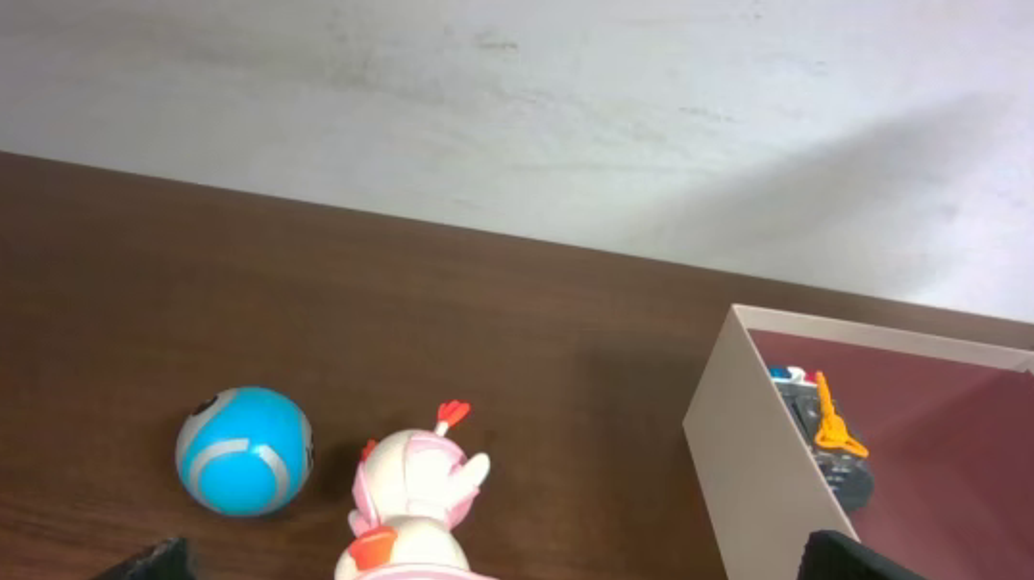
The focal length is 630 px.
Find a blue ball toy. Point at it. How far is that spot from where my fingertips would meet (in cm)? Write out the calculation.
Where the fingertips would meet: pixel (501, 568), depth ≈ 9.5 cm
Blue ball toy: pixel (246, 438), depth ≈ 26.5 cm
Forward = object depth − fingertip depth = 26.5 − 9.5 = 17.0 cm
Right of the fingertips ≈ -11.0 cm
Down from the fingertips ≈ 0.5 cm
Straight-line distance = √(forward² + right² + down²) = √(17.0² + (-11.0)² + 0.5²) = 20.3 cm
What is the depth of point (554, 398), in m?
0.41
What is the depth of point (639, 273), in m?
0.60
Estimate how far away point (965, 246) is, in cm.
61.3
